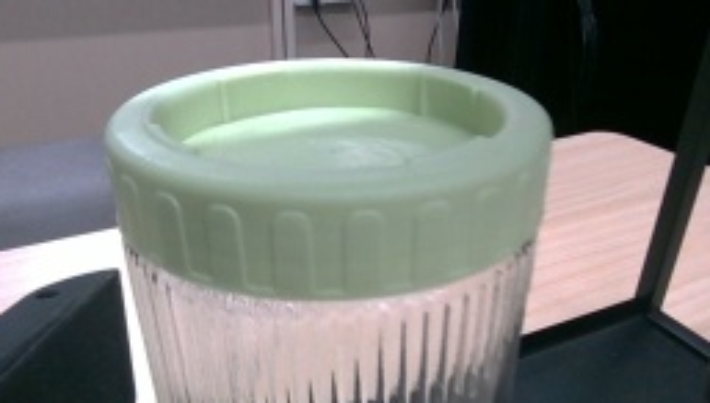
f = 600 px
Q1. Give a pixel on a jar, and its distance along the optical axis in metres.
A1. (338,396), 0.09 metres

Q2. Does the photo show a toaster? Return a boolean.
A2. false

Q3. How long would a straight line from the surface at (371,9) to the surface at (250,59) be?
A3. 0.35 metres

